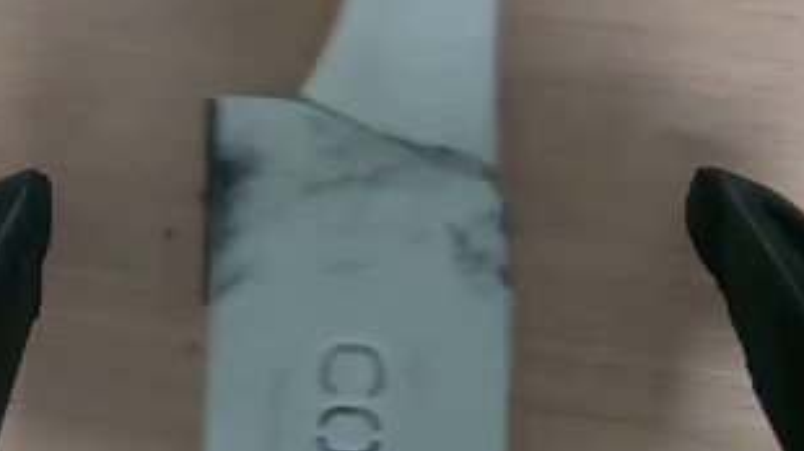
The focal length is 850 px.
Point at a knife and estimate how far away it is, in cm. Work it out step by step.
Pixel: (359, 294)
Opposite edges: (209, 198), (502, 204)
Apparent span = sqrt((502 - 209)**2 + (204 - 198)**2) = 293 px
Actual span ~ 4.5 cm
Distance from the camera = focal length * actual span / apparent span = 850 * 4.5 / 293 = 13.1 cm
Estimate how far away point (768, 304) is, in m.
0.10
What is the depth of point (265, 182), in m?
0.13
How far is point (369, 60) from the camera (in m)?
0.13
